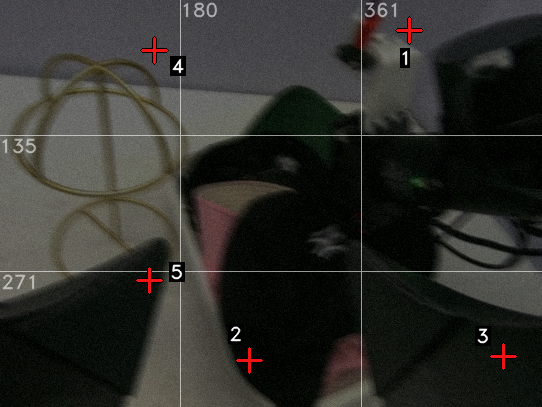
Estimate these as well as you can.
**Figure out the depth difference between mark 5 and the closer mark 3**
7.6 centimetres

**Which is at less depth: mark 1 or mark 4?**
mark 4

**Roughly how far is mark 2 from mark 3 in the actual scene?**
25.5 centimetres

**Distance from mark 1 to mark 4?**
55.3 centimetres

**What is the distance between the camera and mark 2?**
27.7 centimetres

